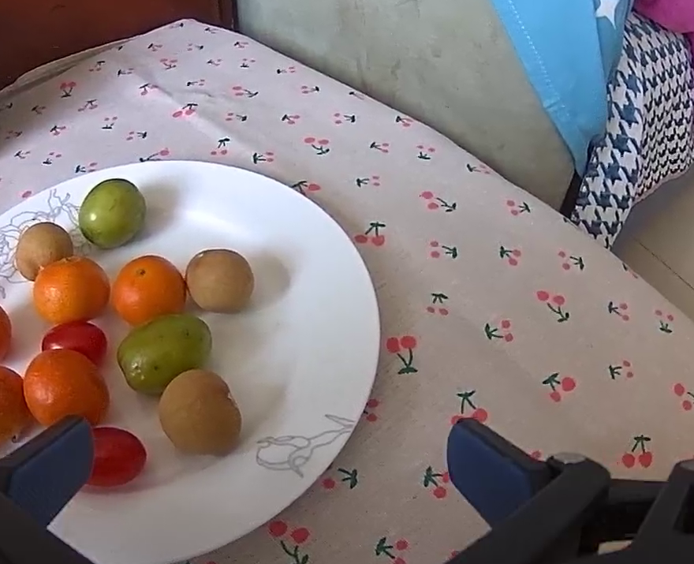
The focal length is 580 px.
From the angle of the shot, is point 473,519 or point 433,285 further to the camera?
point 433,285

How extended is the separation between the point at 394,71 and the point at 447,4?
0.245ft

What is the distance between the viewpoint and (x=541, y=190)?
14.29 inches

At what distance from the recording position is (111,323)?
0.745ft

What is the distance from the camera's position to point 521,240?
10.91 inches

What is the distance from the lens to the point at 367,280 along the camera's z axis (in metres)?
0.24

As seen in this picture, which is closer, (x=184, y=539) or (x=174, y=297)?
(x=184, y=539)

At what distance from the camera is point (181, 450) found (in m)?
0.19

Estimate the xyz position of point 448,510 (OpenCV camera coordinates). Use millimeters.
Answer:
(37, 79, 193)

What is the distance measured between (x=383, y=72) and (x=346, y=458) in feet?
0.93

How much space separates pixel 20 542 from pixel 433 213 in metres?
0.25

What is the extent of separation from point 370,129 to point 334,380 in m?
0.17

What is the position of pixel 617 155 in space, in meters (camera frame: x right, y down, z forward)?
(0.191, -0.087, 0.376)

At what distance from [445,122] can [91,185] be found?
8.89 inches

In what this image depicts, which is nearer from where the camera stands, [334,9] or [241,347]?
[241,347]

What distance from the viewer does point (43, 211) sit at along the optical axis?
263 millimetres

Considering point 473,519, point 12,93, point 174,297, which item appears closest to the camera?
point 473,519

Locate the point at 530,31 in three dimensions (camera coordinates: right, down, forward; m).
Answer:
(0.103, -0.134, 0.289)

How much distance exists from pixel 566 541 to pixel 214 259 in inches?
7.05

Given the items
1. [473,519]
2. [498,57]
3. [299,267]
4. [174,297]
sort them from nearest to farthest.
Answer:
[473,519] → [174,297] → [299,267] → [498,57]

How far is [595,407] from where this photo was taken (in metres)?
0.22

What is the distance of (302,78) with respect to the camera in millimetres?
372

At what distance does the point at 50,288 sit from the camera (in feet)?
0.69
